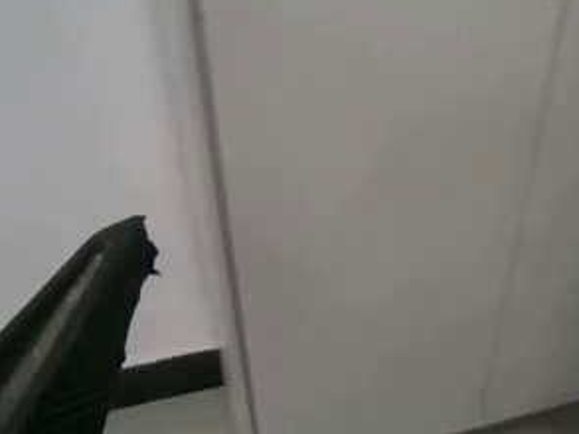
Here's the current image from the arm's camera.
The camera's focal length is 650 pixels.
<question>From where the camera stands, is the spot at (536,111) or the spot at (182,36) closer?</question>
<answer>spot at (182,36)</answer>
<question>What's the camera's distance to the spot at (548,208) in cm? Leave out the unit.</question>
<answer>56.9</answer>
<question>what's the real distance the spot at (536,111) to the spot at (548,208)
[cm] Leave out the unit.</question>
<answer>10.5</answer>
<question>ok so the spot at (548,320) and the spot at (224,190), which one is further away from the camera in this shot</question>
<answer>spot at (548,320)</answer>
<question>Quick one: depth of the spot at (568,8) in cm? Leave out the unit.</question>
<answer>46.5</answer>
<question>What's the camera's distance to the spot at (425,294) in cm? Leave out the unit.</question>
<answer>59.2</answer>
